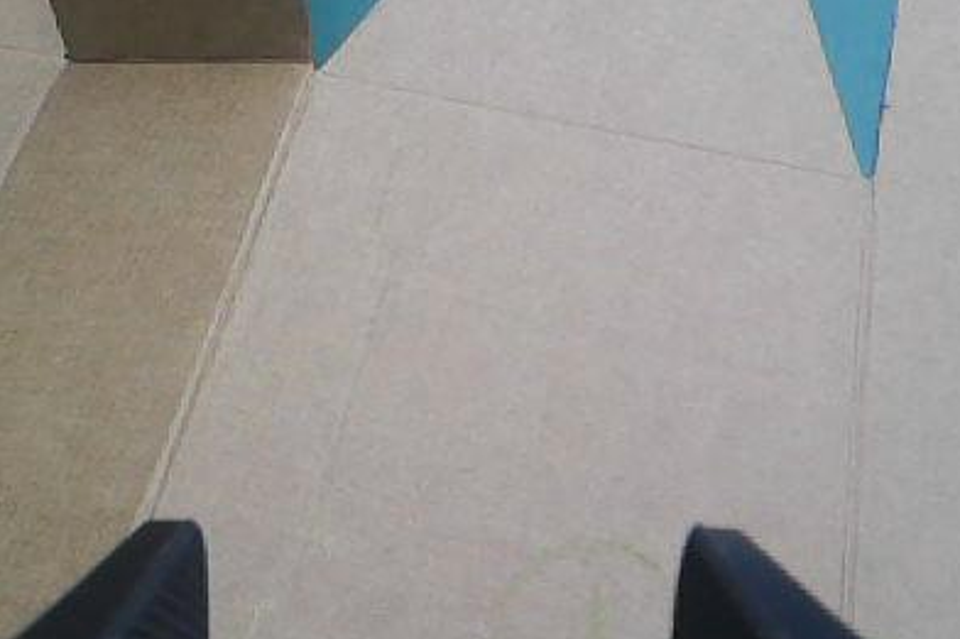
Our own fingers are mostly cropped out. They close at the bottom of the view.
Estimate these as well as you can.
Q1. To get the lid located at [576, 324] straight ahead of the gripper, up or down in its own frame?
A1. Down

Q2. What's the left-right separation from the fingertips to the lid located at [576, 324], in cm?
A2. 4.3 centimeters to the right

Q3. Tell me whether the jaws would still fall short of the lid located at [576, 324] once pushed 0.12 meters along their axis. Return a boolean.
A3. True

